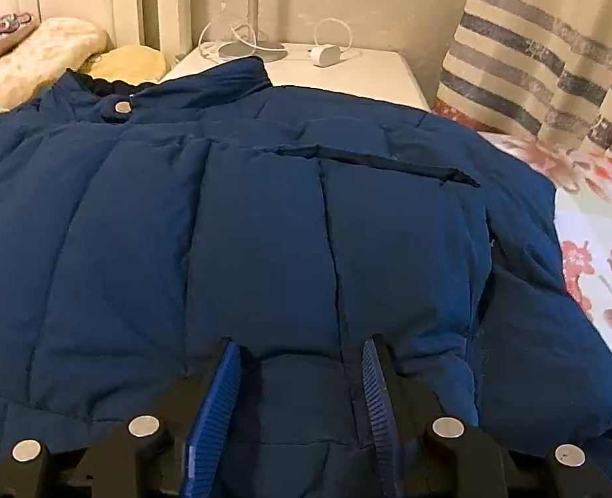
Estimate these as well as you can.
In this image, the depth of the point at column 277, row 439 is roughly 98 millimeters.
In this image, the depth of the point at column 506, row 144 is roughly 297 millimeters.
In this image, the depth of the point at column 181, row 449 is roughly 69 millimeters.
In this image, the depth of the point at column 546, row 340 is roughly 120 millimeters.
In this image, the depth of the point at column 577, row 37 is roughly 412 millimeters.
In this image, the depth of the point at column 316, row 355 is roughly 114 millimeters.
